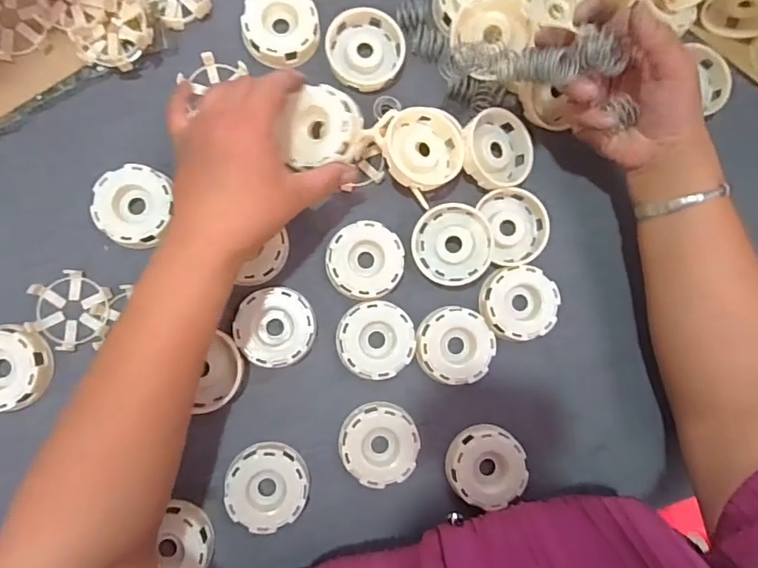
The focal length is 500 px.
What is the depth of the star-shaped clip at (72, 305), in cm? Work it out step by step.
Opposite edges: (33, 325), (112, 295)
True span ≈ 6.9 cm
Span in pixels = √((112 − 33)² + (325 − 295)²) = 85 px
Depth = focal length × true span / span in pixels = 500 × 6.9 / 85 = 40.6 cm
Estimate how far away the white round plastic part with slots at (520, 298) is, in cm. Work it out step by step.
Opposite edges: (478, 303), (560, 303)
True span ≈ 7.1 cm
Span in pixels = 560 − 478 = 82 px
Depth = focal length × true span / span in pixels = 500 × 7.1 / 82 = 43.3 cm
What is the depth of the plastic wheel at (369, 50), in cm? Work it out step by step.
Opposite edges: (365, 7), (365, 92)
True span ≈ 7.6 cm
Span in pixels = 92 − 7 = 85 px
Depth = focal length × true span / span in pixels = 500 × 7.6 / 85 = 44.7 cm
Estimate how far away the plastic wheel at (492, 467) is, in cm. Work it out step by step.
Opposite edges: (487, 423), (487, 511)
True span ≈ 7.4 cm
Span in pixels = 511 − 423 = 88 px
Depth = focal length × true span / span in pixels = 500 × 7.4 / 88 = 42.0 cm
